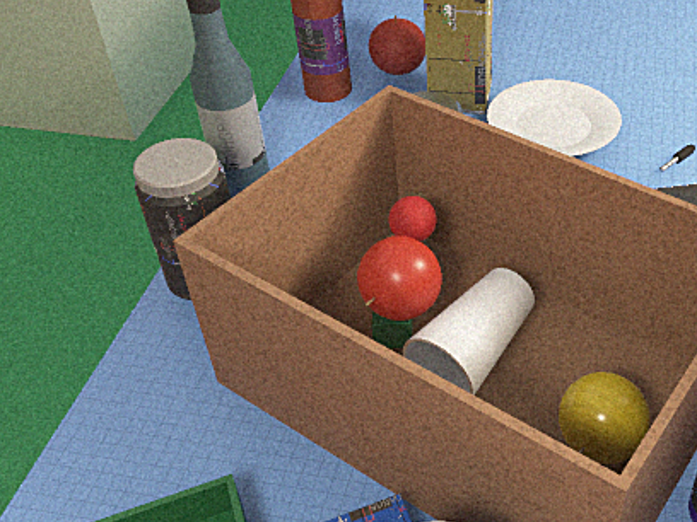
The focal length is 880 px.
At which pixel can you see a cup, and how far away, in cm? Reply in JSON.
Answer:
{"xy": [474, 330], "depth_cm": 72.5}

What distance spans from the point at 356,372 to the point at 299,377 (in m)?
0.079

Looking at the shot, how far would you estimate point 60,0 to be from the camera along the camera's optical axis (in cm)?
198.2

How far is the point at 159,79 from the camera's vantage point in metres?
2.278

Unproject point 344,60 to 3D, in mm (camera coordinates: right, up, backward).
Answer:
(-3, 247, -1085)

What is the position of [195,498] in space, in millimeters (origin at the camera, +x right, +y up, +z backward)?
(-110, -176, -687)

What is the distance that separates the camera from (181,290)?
0.869 meters

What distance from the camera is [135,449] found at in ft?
2.511

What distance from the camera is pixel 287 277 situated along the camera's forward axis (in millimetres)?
809

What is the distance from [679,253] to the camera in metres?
0.691

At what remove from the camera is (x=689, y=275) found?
0.697m

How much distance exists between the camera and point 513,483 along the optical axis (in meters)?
0.572
